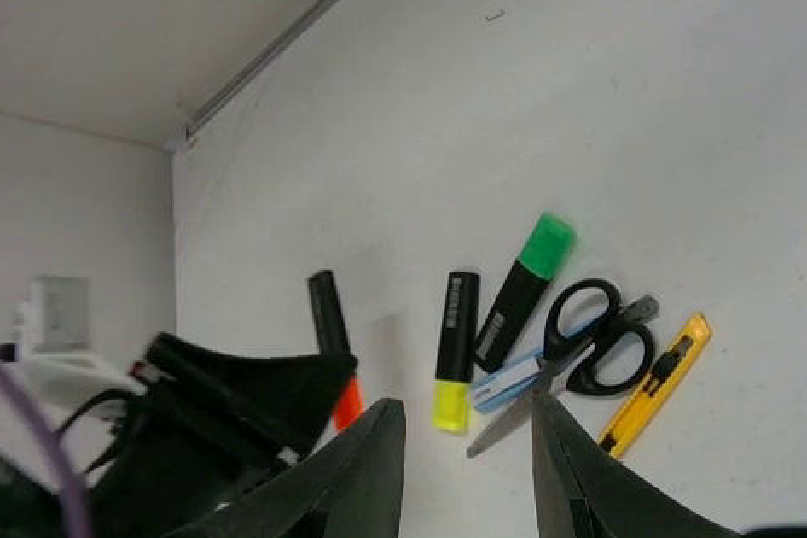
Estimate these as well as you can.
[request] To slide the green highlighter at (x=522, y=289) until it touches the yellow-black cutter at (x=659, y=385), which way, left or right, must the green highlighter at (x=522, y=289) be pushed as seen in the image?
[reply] right
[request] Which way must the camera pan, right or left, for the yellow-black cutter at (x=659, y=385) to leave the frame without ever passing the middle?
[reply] left
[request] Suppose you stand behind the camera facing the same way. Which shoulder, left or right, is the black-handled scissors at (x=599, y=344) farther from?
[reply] left
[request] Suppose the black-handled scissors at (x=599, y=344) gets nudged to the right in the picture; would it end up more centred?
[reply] no
